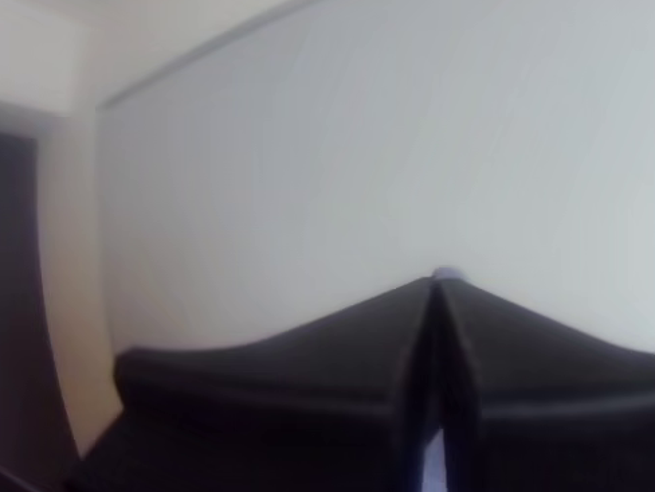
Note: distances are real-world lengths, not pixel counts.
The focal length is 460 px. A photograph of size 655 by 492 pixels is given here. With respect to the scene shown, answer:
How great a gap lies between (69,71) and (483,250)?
1530mm

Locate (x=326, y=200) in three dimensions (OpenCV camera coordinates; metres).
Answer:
(-0.001, -0.080, 0.826)

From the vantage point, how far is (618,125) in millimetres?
553

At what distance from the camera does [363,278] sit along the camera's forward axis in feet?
2.609

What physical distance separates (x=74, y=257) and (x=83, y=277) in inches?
3.62

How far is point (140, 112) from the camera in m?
1.148

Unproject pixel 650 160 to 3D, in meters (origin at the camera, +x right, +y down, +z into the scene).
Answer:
(0.455, -0.110, 0.532)

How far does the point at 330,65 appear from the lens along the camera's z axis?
0.809m

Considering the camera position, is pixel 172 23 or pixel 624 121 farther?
pixel 172 23

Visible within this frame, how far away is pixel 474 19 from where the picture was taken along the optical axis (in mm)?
656

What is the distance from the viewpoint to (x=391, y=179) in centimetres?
75.5

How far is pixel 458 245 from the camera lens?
0.699 meters

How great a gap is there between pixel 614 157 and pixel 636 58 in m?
0.160

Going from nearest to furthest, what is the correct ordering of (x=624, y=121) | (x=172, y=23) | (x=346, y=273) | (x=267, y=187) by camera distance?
(x=624, y=121) → (x=346, y=273) → (x=267, y=187) → (x=172, y=23)

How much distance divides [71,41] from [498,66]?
152.0cm

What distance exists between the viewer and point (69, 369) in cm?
152.3

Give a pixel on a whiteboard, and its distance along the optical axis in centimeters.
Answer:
(600, 129), 56.7 centimeters

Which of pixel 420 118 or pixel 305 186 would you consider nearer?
pixel 420 118
